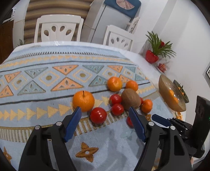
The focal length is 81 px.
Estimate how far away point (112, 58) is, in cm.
37.3
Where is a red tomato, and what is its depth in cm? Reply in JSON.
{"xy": [98, 115], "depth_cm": 14.4}
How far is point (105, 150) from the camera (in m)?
0.12
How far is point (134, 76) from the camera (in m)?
0.35
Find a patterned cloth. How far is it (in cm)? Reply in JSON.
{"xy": [39, 81], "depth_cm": 15.9}
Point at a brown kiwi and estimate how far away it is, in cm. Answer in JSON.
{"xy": [130, 100], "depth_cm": 18.4}
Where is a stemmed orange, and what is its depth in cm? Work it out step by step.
Pixel: (83, 100)
Endpoints: (72, 97), (94, 104)
Size in pixels = √((94 - 72)² + (104 - 97)²) = 23 px
True size ≈ 4.5 cm
Distance from the camera = focal length × true size / size in pixels = 81 × 4.5 / 23 = 15.8 cm
